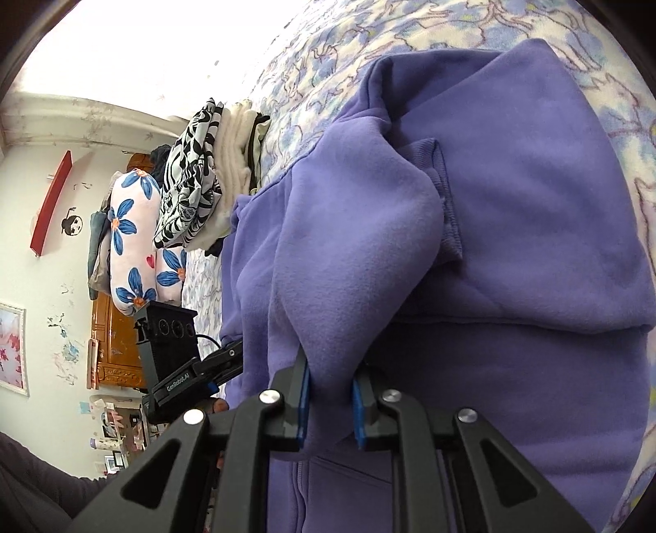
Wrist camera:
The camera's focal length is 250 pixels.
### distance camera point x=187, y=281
844 millimetres.

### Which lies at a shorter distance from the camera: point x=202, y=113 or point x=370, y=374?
Point x=370, y=374.

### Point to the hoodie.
x=533, y=205

